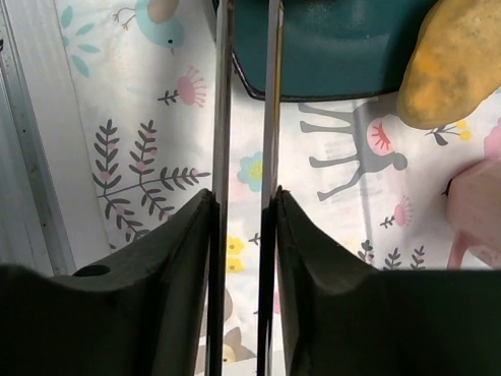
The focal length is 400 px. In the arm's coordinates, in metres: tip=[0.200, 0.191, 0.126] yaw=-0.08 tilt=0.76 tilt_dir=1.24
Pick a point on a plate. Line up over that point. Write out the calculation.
Plate: pixel (383, 26)
Spot straight below the gripper: (211, 151)
Error right in the picture ≈ 0.108 m
Error up in the picture ≈ 0.081 m
Picture right, in the arm's axes = (cos(yaw), sin(yaw)) = (cos(-0.08), sin(-0.08)) = (0.997, -0.080)
Picture up, in the arm's axes = (-sin(yaw), cos(yaw)) = (0.080, 0.997)
Move = error right × picture right + error up × picture up = 0.108 × (0.997, -0.080) + 0.081 × (0.080, 0.997) = (0.114, 0.072) m
Target = tip + move = (0.200, 0.191) + (0.114, 0.072) = (0.314, 0.263) m
Distance to move = √(0.114² + 0.072²) = 0.135 m
Lined up already (within 0.02 m)? 0.135 ≥ 0.02, so no
